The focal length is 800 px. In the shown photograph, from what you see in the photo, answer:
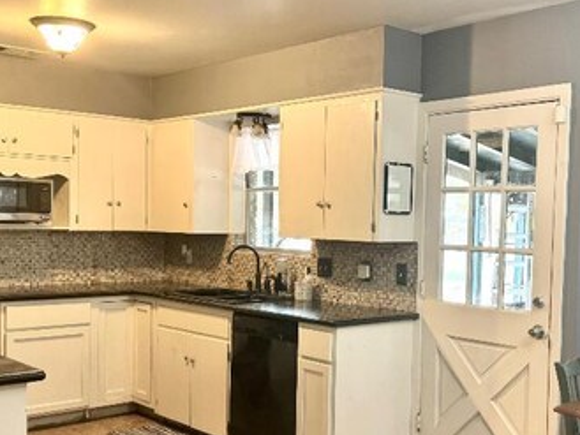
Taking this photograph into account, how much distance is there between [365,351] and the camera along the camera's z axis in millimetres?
4229

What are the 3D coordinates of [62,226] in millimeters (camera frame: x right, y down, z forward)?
(-1601, 69, 5732)

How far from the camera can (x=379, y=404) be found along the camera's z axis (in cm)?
431

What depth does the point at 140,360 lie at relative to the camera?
225 inches

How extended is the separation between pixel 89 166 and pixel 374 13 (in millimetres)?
2625

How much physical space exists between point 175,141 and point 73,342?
1595 mm

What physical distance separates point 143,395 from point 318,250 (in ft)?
5.63

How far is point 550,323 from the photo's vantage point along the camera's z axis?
12.3 ft

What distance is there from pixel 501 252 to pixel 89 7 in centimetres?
245

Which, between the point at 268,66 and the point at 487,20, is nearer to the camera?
the point at 487,20

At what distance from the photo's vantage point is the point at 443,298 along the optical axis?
4.31 metres

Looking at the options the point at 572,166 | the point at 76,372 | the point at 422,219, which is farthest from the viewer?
the point at 76,372

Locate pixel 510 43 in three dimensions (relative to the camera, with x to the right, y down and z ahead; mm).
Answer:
(1113, -877, 4016)

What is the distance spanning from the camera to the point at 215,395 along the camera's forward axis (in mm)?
4932

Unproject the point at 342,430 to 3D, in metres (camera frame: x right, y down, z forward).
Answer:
(0.28, 1.13, 4.14)

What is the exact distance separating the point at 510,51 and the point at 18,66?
3347 millimetres

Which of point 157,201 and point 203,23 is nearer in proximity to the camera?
point 203,23

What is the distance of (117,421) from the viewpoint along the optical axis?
5590 millimetres

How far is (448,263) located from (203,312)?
5.34 ft

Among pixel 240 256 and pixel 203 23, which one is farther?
pixel 240 256

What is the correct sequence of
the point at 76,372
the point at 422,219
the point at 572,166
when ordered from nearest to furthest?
the point at 572,166 < the point at 422,219 < the point at 76,372

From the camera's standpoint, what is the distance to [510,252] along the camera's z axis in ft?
13.0

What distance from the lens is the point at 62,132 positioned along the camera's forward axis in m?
5.71
